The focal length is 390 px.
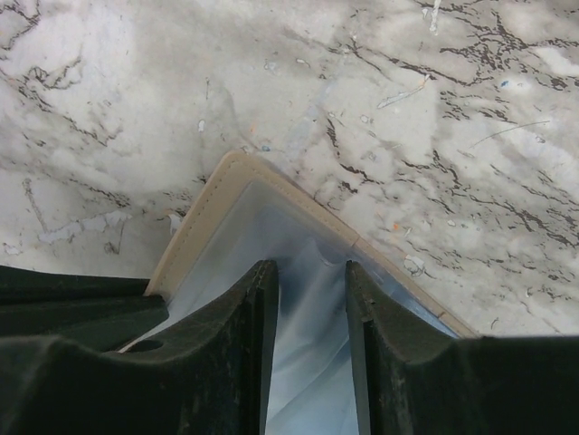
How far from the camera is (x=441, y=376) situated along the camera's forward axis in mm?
37

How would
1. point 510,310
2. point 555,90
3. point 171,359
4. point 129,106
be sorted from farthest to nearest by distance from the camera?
point 129,106
point 510,310
point 555,90
point 171,359

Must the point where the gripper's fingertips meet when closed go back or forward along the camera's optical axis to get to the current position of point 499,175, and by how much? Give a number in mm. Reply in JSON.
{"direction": "back", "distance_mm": 19}

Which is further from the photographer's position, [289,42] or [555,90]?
[289,42]

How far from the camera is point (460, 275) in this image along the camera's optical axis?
14.2cm

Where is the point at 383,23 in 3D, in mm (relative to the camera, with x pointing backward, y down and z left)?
(-130, -66, -32)

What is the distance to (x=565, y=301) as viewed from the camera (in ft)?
0.437

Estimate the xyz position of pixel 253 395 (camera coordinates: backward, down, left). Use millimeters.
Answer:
(-104, 47, 9)

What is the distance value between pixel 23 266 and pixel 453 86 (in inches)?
8.45

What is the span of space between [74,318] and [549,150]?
0.527ft

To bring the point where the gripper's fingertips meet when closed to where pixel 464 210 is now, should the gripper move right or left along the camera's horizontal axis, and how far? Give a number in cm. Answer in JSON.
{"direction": "right", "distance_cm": 5.5}

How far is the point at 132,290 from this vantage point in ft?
0.478

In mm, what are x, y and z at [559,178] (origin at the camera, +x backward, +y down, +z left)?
(-125, -13, -92)

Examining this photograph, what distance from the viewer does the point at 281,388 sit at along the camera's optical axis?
16.8 centimetres

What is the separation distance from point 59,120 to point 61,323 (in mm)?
99

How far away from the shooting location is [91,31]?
0.164 metres

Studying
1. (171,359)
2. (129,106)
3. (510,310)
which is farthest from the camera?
(129,106)

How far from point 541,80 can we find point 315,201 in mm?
87

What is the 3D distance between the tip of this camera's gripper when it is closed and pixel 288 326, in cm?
2.8

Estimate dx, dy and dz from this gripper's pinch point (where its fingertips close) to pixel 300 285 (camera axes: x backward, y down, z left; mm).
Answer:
(-7, 7, 3)

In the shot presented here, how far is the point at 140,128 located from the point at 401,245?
116 mm

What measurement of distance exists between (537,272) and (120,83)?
177 mm

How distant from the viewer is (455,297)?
5.70 inches

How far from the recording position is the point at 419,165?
13.8 centimetres

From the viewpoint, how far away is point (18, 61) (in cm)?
17.7

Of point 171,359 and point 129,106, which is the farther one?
point 129,106

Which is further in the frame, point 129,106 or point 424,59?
point 129,106
